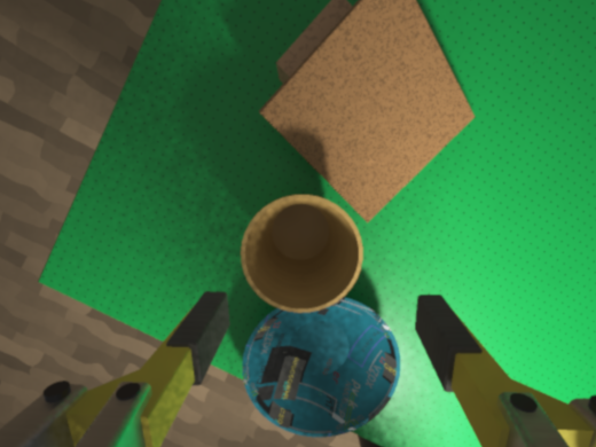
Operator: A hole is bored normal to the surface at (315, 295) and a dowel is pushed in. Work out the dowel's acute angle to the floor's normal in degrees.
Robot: 82
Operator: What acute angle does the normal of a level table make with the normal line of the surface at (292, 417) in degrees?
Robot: 49
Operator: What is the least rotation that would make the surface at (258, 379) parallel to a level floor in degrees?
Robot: 47
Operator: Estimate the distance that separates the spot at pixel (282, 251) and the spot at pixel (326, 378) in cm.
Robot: 15.1
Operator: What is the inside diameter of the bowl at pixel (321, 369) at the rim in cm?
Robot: 14.6
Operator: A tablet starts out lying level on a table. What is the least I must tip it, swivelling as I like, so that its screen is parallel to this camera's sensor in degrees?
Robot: 10
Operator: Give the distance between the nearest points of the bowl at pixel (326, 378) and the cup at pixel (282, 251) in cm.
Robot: 1.5
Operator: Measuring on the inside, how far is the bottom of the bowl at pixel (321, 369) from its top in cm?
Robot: 3.9
